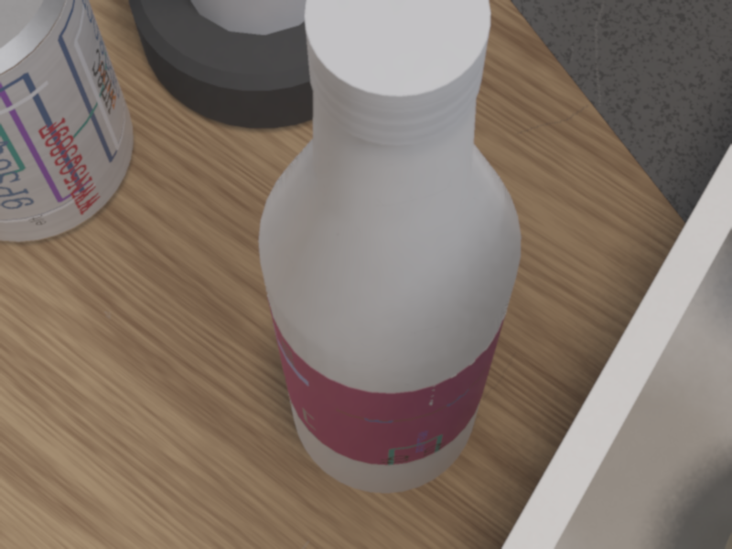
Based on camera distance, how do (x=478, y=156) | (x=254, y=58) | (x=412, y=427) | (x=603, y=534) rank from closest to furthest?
(x=478, y=156), (x=412, y=427), (x=603, y=534), (x=254, y=58)

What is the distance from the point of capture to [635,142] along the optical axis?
458 mm

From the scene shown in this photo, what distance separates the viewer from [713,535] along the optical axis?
40.4 cm

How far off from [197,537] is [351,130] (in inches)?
8.81

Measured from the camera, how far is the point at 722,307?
43.2 cm

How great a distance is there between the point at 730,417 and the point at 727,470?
1.8 cm

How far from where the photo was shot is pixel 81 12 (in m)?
0.374

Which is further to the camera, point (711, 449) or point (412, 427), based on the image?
point (711, 449)

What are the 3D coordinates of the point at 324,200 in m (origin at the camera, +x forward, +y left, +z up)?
(0.256, 0.008, 0.015)

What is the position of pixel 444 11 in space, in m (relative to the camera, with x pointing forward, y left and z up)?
(0.209, -0.013, 0.043)

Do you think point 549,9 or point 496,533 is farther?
point 549,9

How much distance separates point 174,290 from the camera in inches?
17.27

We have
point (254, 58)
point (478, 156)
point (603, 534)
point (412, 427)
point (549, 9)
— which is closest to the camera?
point (478, 156)

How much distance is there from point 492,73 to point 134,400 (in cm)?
17.3

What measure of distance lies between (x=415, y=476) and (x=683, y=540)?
87 mm

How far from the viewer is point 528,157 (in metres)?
0.456

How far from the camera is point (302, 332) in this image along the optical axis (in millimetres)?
287

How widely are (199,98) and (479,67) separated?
249 mm

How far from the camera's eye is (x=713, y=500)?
408 millimetres

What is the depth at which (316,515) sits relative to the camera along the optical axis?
1.347ft

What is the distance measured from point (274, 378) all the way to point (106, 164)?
9.0 cm

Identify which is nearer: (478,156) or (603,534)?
(478,156)

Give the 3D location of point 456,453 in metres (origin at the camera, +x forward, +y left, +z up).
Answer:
(0.406, -0.028, -0.056)
